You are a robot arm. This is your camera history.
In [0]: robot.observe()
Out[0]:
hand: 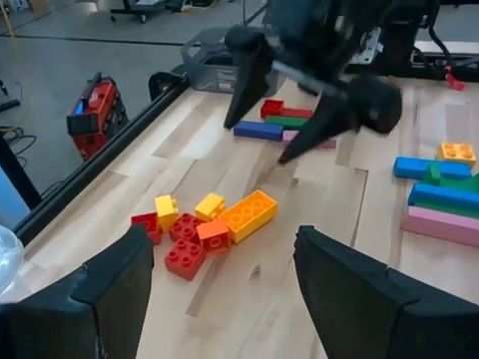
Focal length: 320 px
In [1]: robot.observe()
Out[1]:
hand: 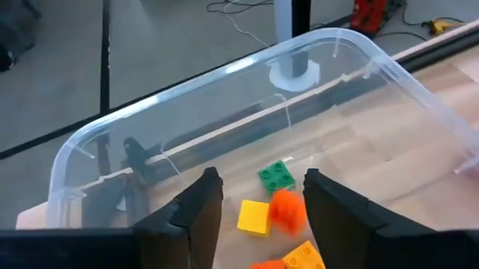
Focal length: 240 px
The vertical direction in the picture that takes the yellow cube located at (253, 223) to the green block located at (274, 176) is up.
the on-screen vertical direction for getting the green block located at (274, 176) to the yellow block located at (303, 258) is down
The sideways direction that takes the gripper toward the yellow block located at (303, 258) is right.
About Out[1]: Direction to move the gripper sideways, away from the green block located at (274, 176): left.
